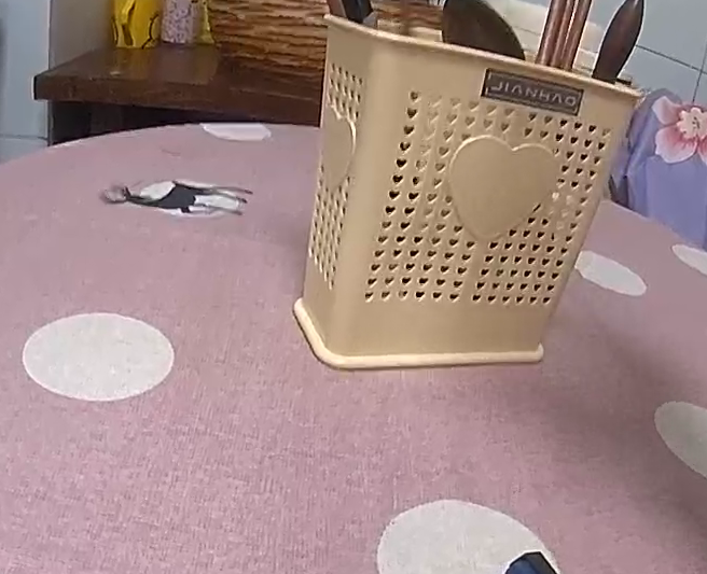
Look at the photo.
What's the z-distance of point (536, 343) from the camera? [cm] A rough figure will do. 35 centimeters
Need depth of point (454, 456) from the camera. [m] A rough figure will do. 0.27 meters
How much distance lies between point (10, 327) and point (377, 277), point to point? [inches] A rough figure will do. 7 inches
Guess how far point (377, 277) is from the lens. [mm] 294 millimeters
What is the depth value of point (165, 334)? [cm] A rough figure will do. 31 centimeters
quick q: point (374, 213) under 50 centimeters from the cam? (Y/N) Y
